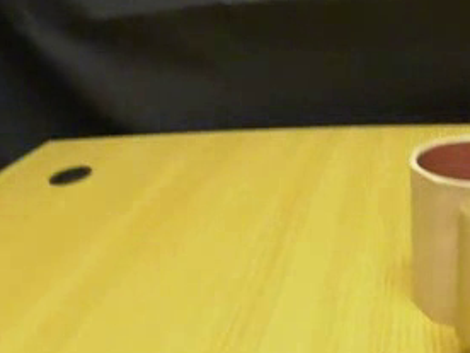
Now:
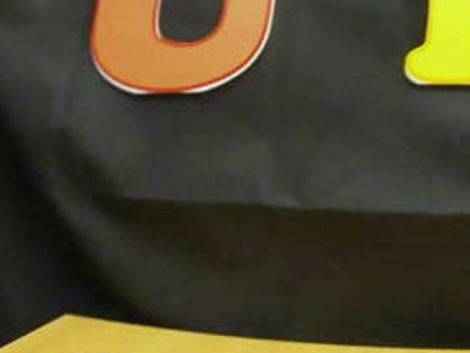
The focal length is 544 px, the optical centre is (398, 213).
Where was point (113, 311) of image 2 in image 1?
[92, 127]
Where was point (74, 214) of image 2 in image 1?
[49, 48]
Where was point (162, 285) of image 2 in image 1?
[134, 94]
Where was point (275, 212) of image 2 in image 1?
[232, 13]
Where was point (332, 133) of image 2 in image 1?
out of view
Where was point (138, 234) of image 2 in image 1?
[110, 54]
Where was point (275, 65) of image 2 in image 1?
out of view
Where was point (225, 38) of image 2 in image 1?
out of view
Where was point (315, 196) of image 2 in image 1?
out of view
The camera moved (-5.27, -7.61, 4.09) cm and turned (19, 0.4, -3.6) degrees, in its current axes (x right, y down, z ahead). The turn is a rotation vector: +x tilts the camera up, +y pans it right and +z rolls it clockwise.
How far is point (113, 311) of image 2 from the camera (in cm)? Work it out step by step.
Match in image 1: (92, 127)
Lens distortion: too large to triangulate
Estimated depth ≈ 64.4 cm
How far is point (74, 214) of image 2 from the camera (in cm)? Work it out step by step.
Match in image 1: (49, 48)
Lens distortion: too large to triangulate
Estimated depth ≈ 61.3 cm
